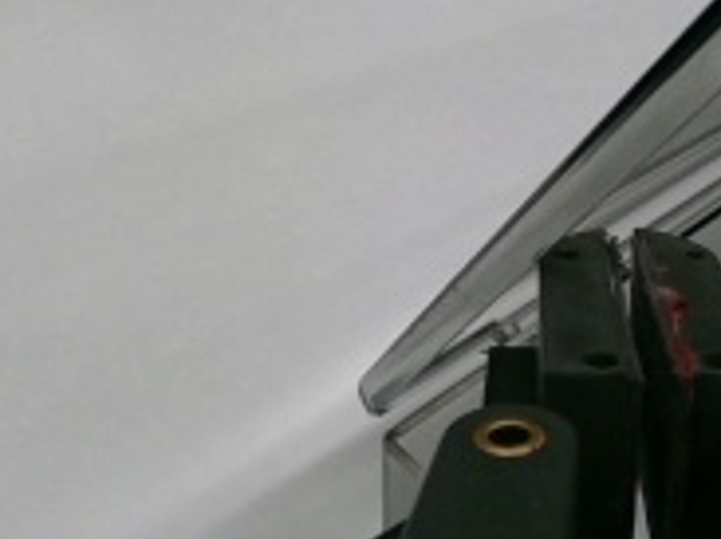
What's the distance to pixel (1, 277) from the camera position?
=> 9.1 inches
What distance is pixel (313, 300) from the camera at?
=> 8.9 inches
I want to know how far pixel (49, 155) is from the camera.
=> 10.6 inches
Give the 3D distance separating pixel (1, 45) and pixel (13, 422).
=> 6.4 inches
